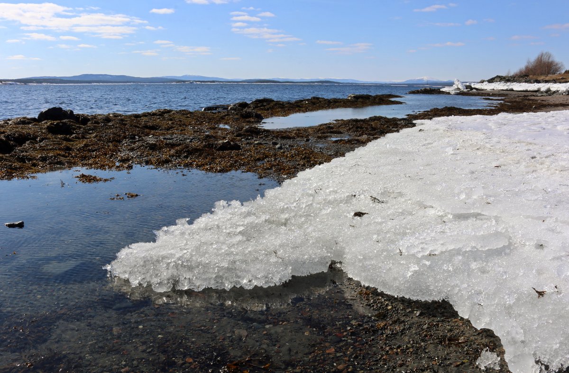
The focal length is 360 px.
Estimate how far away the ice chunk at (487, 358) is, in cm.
303.7
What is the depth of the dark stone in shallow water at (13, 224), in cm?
598.8
